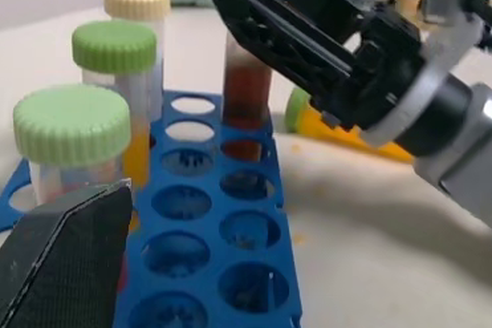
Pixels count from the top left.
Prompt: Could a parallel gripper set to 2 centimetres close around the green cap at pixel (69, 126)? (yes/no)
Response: no

